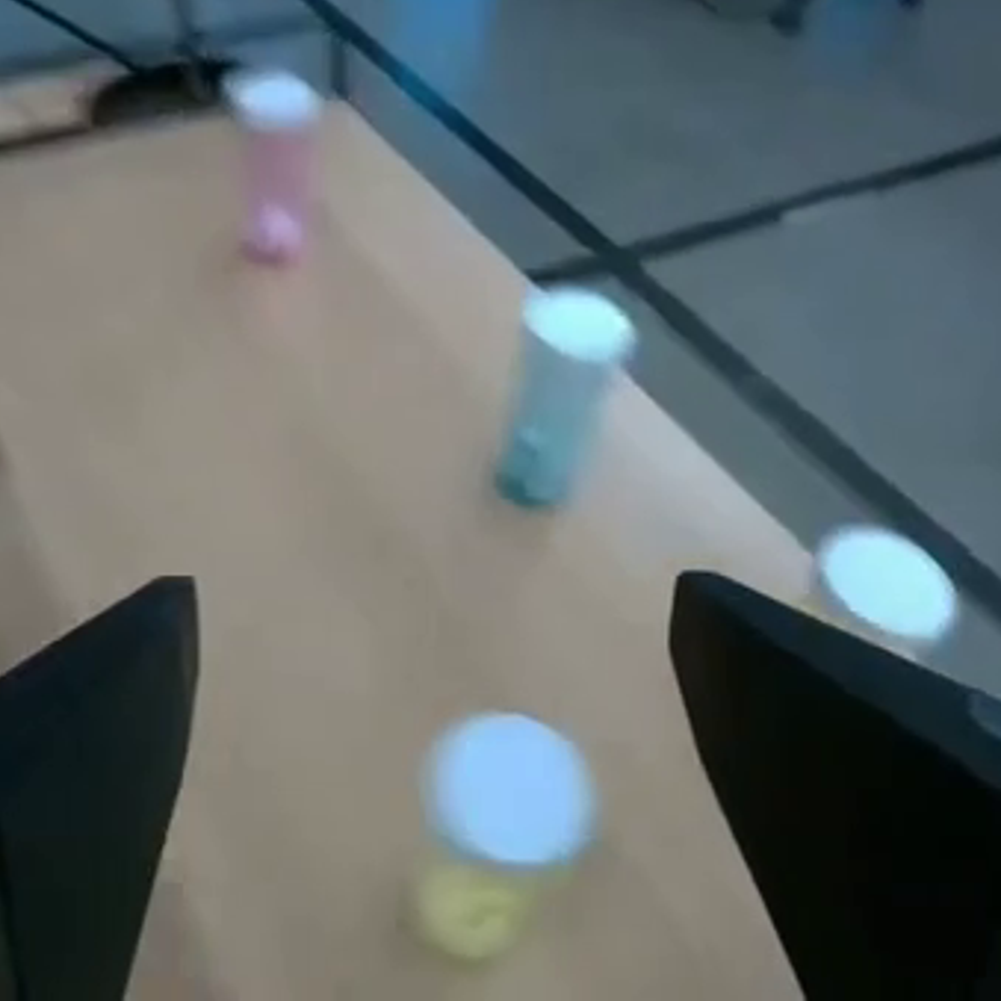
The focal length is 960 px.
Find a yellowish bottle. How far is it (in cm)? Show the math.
Position in the image: (506, 769)
Endpoints: (434, 833), (587, 845)
Apparent span = √((587 − 434)² + (845 − 833)²) = 153 px
Actual span ≈ 2.5 cm
Depth = focal length × actual span ÷ apparent span = 960 × 2.5 ÷ 153 = 15.7 cm
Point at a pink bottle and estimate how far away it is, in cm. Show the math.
Position in the image: (276, 104)
Endpoints: (273, 72), (273, 261)
Apparent span = 261 − 72 = 189 px
Actual span ≈ 6.4 cm
Depth = focal length × actual span ÷ apparent span = 960 × 6.4 ÷ 189 = 32.5 cm
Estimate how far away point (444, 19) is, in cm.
296.2
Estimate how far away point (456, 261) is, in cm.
36.2
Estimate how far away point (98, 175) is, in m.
0.39
